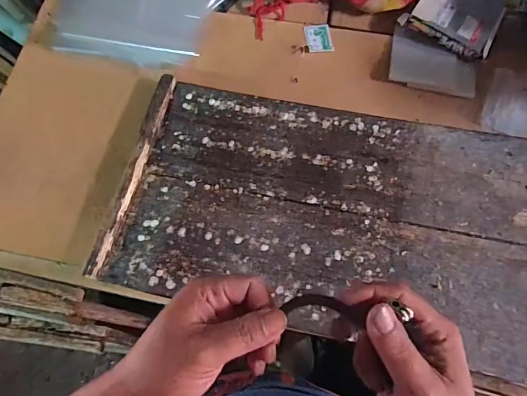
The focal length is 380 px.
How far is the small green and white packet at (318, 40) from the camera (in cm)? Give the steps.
Opposite edges: (304, 38), (331, 38)
True size ≈ 5.1 cm
Size in pixels = 331 − 304 = 27 px
Depth = focal length × true size / size in pixels = 380 × 5.1 / 27 = 71.8 cm
